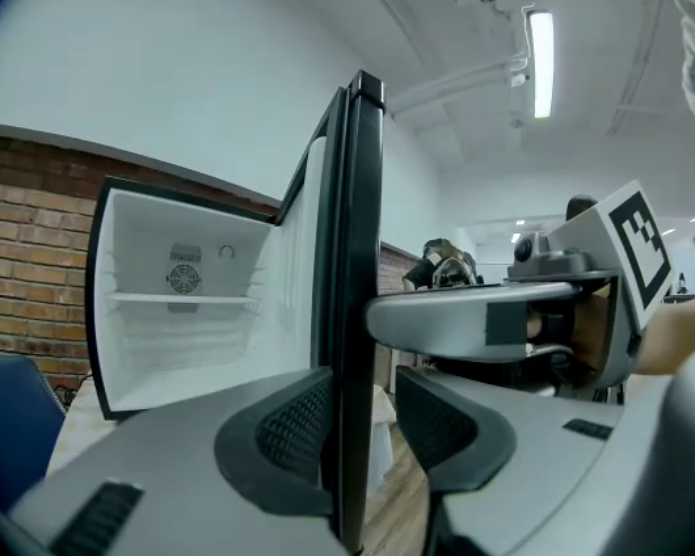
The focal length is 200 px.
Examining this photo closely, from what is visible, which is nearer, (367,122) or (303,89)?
(367,122)

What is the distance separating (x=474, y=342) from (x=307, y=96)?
4.483 feet

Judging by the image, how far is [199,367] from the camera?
53.1cm

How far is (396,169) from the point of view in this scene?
1689 mm

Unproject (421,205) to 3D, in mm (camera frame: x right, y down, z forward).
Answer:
(879, -872, 2174)

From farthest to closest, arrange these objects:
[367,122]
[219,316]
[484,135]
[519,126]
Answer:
1. [484,135]
2. [519,126]
3. [219,316]
4. [367,122]

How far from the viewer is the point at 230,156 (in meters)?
0.650

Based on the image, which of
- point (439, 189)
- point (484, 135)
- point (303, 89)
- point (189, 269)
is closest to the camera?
point (189, 269)

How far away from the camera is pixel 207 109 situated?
0.540m

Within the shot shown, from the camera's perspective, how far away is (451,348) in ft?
0.279

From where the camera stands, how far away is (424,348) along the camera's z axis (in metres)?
0.093

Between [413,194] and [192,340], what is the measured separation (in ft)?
7.252

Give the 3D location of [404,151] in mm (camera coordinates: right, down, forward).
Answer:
(594, -1359, 1832)

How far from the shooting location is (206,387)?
54.1 cm

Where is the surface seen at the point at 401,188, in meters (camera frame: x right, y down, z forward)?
(0.524, -0.880, 1.776)

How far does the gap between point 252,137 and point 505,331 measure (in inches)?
39.89

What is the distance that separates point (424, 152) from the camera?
2287 mm

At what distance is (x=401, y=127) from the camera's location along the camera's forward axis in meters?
1.783

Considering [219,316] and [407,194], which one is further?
[407,194]

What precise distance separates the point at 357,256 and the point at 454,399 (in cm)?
8.8

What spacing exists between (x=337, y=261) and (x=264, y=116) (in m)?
1.024

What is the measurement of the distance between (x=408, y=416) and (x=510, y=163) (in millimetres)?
3558

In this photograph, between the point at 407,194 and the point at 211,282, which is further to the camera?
the point at 407,194
